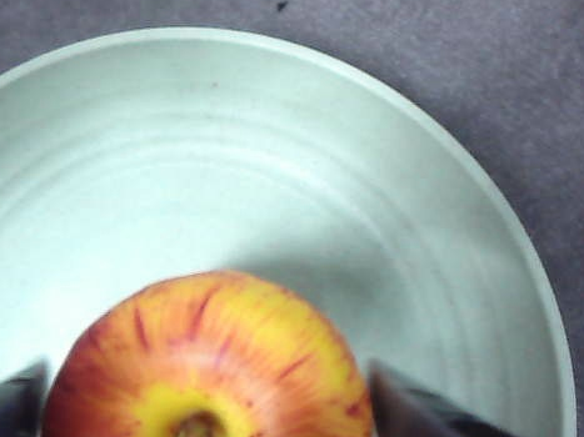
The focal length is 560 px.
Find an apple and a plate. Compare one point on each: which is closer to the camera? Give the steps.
Apple: pixel (213, 400), depth ≈ 9.9 cm
Plate: pixel (134, 159), depth ≈ 17.4 cm
Depths: 9.9 < 17.4
Answer: apple
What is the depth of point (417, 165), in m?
0.153
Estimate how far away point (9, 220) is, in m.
0.174
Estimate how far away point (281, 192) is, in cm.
17.1
